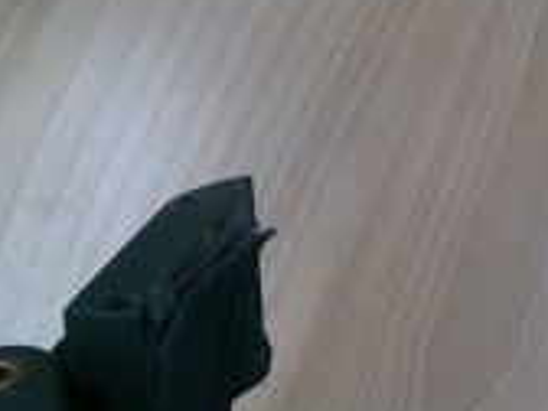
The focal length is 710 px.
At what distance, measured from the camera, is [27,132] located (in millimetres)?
185

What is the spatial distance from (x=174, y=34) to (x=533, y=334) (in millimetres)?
123

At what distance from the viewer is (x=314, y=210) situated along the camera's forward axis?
184mm

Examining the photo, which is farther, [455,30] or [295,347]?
[455,30]

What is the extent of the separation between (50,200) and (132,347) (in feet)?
0.39

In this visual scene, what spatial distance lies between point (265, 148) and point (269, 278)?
34mm

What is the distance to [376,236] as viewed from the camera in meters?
0.18

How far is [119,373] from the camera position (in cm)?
7.1

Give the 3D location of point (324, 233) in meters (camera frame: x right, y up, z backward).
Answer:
(0.013, -0.007, -0.182)

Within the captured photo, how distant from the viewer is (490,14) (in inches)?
7.92

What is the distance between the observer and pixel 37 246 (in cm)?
17.8

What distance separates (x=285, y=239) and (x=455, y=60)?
71mm

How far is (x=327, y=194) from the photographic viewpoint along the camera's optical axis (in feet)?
0.61

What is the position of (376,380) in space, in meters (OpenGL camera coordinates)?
(0.026, -0.043, -0.173)

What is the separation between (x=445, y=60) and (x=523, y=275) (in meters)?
0.07

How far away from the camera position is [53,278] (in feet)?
0.58

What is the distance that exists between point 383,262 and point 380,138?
0.111 feet

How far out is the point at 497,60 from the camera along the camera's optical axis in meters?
0.20

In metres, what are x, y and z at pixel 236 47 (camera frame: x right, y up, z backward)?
(-0.009, 0.042, -0.194)

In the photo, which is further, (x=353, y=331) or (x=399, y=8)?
(x=399, y=8)
